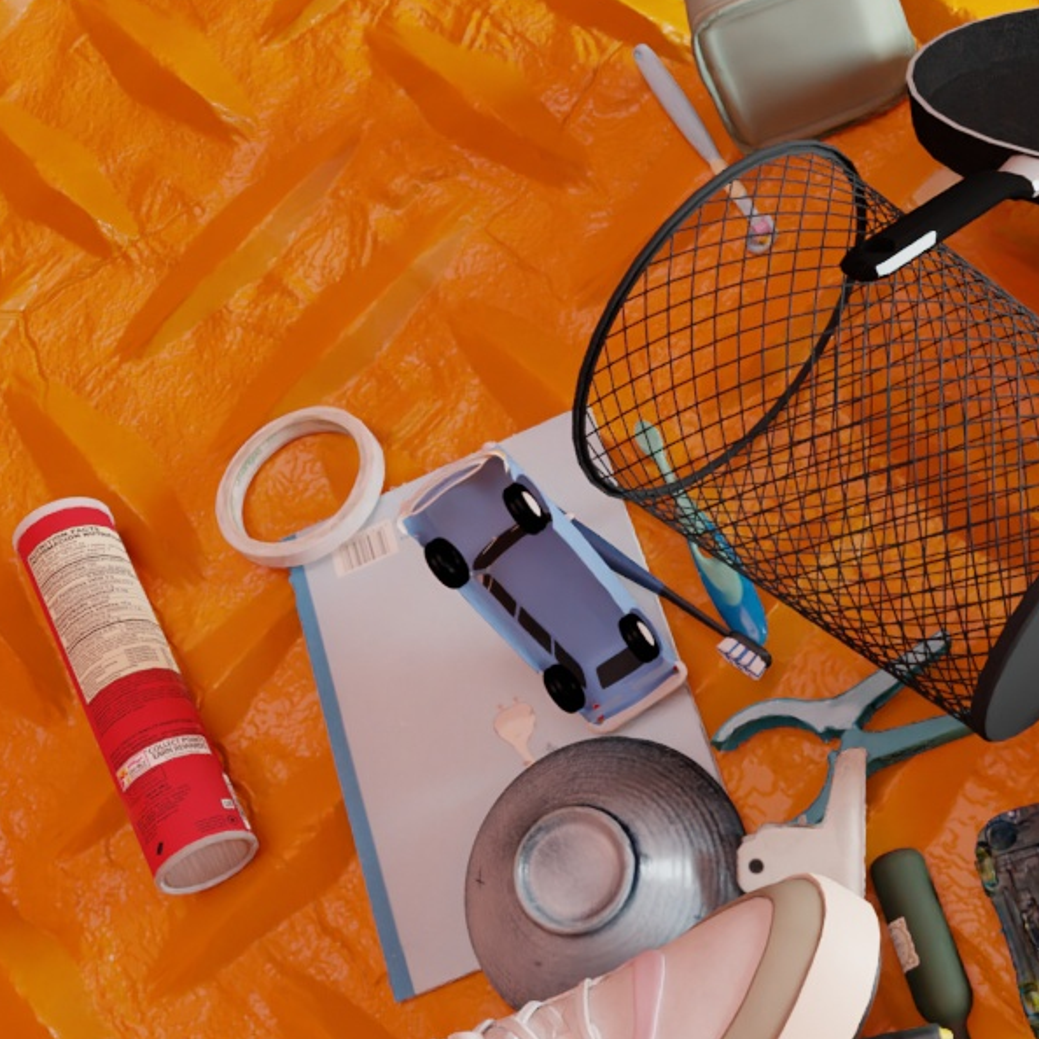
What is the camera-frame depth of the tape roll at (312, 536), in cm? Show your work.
Edge pixels: (218, 488), (382, 486)
Actual size parallel to the image plane ≈ 8.7 cm
Size in pixels = √((382 − 218)² + (488 − 486)²) = 164 px
Focal length ≈ 1610 px
Distance = focal length × actual size / size in pixels = 1610 × 8.7 / 164 = 85.4 cm
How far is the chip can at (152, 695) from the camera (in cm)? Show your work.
Edge pixels: (49, 503), (216, 885)
Actual size parallel to the image plane ≈ 21.1 cm
Size in pixels = √((216 − 49)² + (885 − 503)²) = 417 px
Distance = focal length × actual size / size in pixels = 1610 × 21.1 / 417 = 81.5 cm
